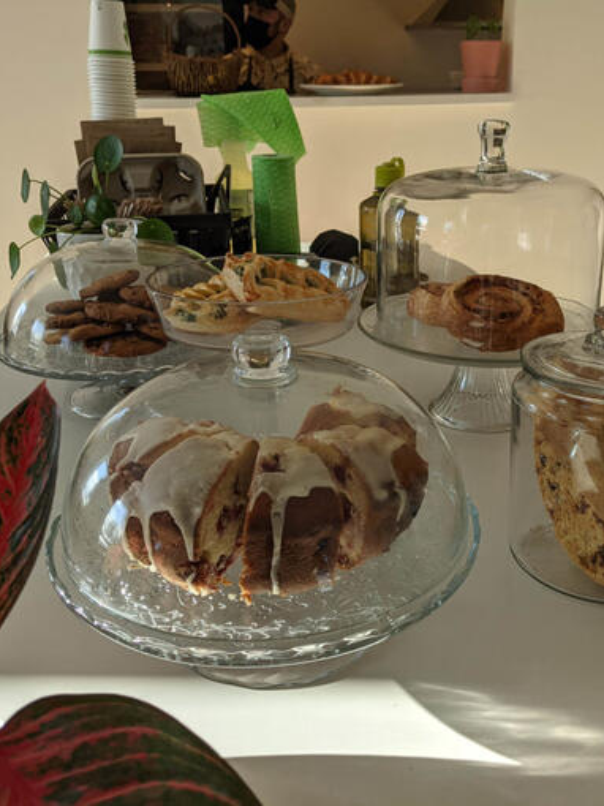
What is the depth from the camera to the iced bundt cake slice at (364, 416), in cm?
54.3
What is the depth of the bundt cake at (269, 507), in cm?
47.8
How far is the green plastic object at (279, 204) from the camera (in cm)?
130.5
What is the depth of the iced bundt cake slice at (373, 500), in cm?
50.3
